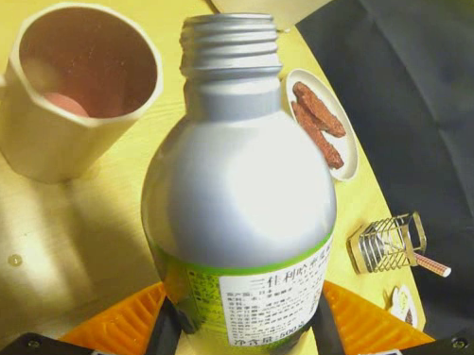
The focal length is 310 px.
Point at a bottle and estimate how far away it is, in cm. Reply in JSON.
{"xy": [237, 186], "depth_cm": 7.3}
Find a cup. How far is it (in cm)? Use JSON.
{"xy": [77, 87], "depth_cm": 20.2}
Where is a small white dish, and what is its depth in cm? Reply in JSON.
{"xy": [300, 76], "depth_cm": 48.9}
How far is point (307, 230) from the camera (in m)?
0.08
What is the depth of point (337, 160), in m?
0.45
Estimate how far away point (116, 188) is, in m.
0.22
